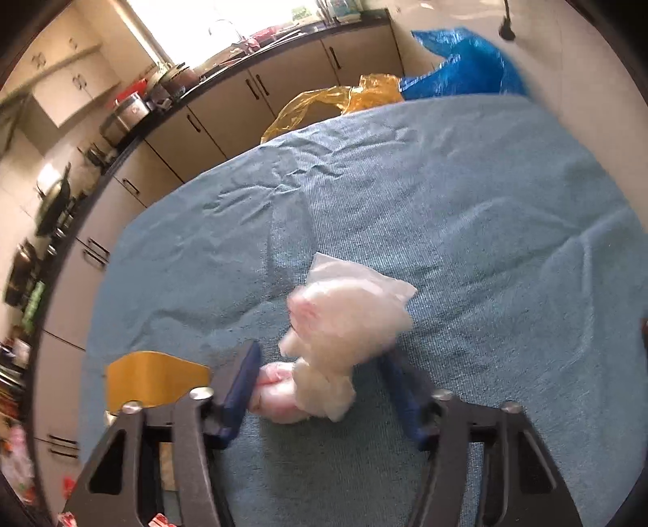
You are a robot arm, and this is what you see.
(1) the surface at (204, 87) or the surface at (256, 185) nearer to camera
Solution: the surface at (256, 185)
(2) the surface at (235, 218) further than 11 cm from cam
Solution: yes
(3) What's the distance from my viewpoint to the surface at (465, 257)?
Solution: 13.1 cm
